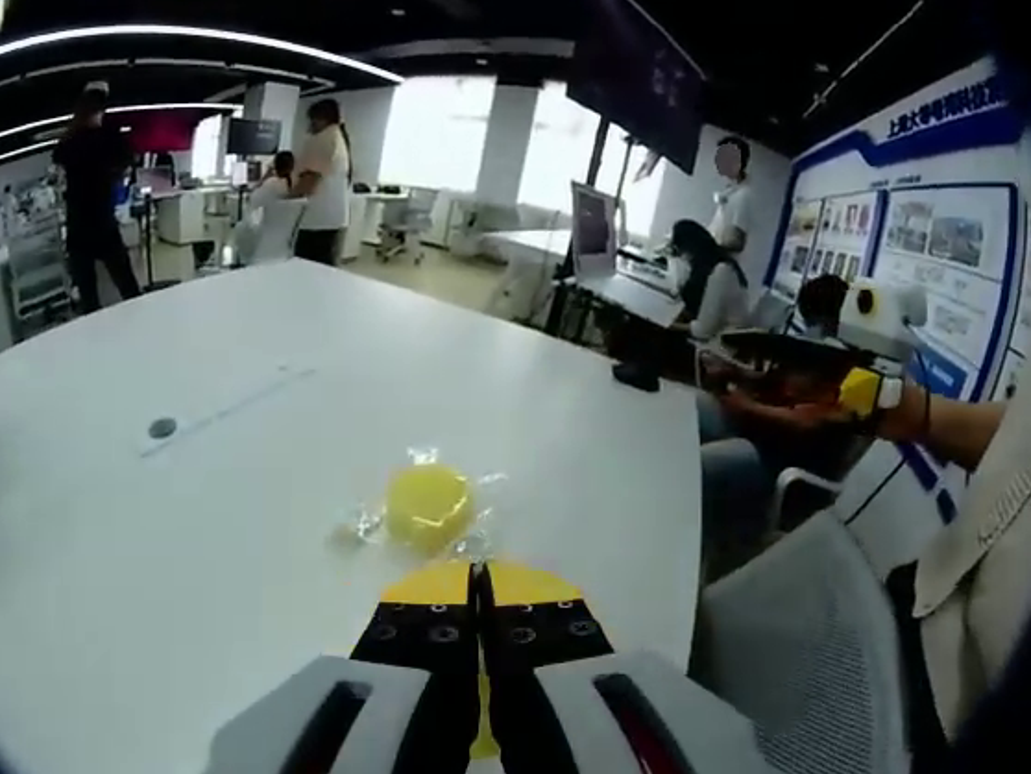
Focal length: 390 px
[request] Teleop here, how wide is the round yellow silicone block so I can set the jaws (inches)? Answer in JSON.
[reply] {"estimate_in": 3.1}
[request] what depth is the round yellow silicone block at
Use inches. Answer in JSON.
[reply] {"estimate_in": 13.0}
